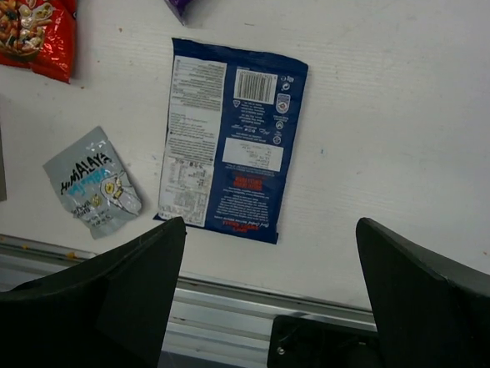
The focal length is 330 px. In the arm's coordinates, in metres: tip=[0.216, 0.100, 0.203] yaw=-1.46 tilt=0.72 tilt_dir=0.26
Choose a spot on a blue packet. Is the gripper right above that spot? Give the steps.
Blue packet: at (236, 99)
Where the gripper would land: (297, 173)
Offset right in the image ≈ -0.061 m
Offset up in the image ≈ 0.073 m
Image right, in the arm's axes = (cos(yaw), sin(yaw)) = (cos(-1.46), sin(-1.46)) = (0.111, -0.994)
Image up, in the arm's axes = (-sin(yaw), cos(yaw)) = (0.994, 0.111)
Move = offset right × image right + offset up × image up = -0.061 × (0.111, -0.994) + 0.073 × (0.994, 0.111) = (0.066, 0.069) m
Goal = tip + move = (0.216, 0.100) + (0.066, 0.069) = (0.282, 0.169) m
Distance to move = √(0.066² + 0.069²) = 0.095 m
Lined up (within 0.02 m)? 0.095 ≥ 0.02, so no
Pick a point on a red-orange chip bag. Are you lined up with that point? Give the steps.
Red-orange chip bag: at (37, 26)
Where the gripper would land: (297, 173)
Offset right in the image ≈ -0.249 m
Offset up in the image ≈ 0.143 m
Image right, in the arm's axes = (cos(yaw), sin(yaw)) = (cos(-1.46), sin(-1.46)) = (0.111, -0.994)
Image up, in the arm's axes = (-sin(yaw), cos(yaw)) = (0.994, 0.111)
Move = offset right × image right + offset up × image up = -0.249 × (0.111, -0.994) + 0.143 × (0.994, 0.111) = (0.115, 0.263) m
Goal = tip + move = (0.216, 0.100) + (0.115, 0.263) = (0.331, 0.363) m
Distance to move = √(0.115² + 0.263²) = 0.287 m
Lined up (within 0.02 m)? 0.287 ≥ 0.02, so no
